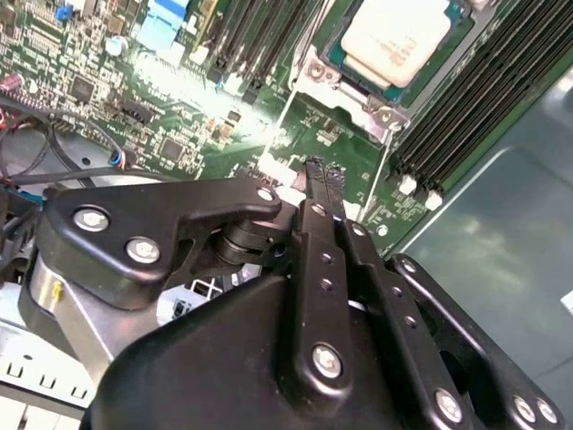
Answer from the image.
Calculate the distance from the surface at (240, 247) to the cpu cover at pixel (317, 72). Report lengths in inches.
4.7 in
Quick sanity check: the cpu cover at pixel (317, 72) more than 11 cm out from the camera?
yes
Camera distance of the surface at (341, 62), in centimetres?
18.7 cm
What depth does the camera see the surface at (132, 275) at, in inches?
2.5 in
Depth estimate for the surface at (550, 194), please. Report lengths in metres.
0.168 m
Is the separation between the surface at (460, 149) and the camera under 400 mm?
yes
